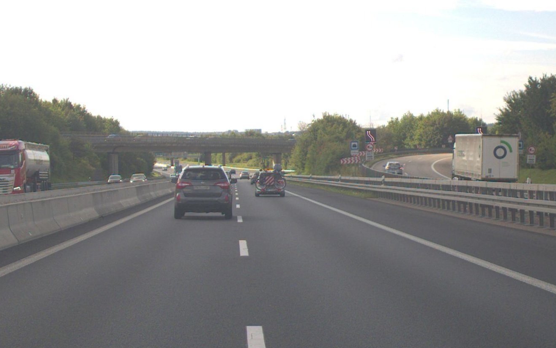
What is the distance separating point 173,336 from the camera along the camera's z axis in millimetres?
13155

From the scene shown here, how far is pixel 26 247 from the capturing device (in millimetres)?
27349

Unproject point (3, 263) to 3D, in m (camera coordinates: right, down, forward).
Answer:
(-4.39, 1.41, 23.10)

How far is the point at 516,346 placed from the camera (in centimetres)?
1274

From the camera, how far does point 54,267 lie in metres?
22.3

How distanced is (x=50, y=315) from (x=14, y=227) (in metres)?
13.6

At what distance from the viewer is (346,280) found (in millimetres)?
19949

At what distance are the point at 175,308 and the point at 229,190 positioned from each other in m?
28.4

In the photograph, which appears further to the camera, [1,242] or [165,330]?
[1,242]

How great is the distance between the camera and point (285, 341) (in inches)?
508

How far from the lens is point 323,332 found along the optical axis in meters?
13.5

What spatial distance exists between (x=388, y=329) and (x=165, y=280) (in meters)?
6.31

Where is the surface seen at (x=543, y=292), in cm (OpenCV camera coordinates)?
(333, 148, 1820)

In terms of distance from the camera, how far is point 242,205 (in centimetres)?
4465

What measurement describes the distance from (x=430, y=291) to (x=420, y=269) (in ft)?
13.0

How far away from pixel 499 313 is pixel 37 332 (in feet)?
16.6

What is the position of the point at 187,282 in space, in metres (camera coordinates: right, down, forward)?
(-1.21, 1.45, 19.53)

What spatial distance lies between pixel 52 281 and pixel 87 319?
485 cm

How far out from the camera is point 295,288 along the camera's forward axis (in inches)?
747

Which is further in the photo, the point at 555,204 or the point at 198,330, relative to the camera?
the point at 555,204

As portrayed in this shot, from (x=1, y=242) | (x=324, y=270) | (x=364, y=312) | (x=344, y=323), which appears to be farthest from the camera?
(x=1, y=242)

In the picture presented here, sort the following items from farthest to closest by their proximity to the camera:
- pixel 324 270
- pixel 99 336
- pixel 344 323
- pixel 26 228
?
pixel 26 228 > pixel 324 270 > pixel 344 323 > pixel 99 336

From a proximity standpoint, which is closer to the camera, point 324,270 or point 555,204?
point 324,270
